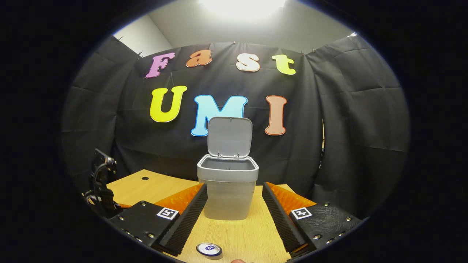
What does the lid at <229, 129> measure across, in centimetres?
19.1 cm.
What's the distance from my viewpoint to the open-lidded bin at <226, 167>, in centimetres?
52.2 cm.
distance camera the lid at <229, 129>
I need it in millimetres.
492 mm.
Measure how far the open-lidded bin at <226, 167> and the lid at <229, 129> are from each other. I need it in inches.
8.0 in.
